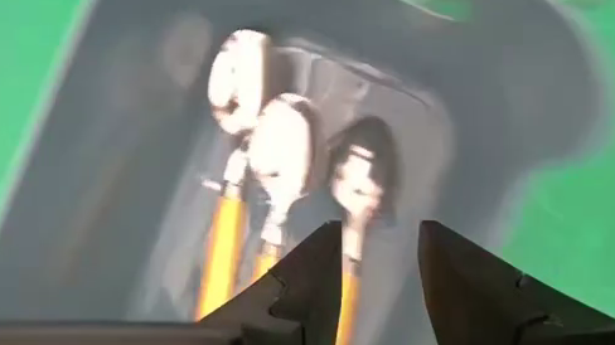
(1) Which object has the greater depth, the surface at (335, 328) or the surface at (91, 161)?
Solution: surface at (91, 161)
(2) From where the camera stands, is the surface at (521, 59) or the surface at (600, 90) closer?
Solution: surface at (600, 90)
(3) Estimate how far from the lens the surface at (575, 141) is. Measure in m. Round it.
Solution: 0.15
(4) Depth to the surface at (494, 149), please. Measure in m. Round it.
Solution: 0.20
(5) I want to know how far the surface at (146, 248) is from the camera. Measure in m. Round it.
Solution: 0.24
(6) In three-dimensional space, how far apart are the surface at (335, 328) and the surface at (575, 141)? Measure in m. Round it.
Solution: 0.12
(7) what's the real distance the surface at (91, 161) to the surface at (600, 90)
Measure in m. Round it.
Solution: 0.19
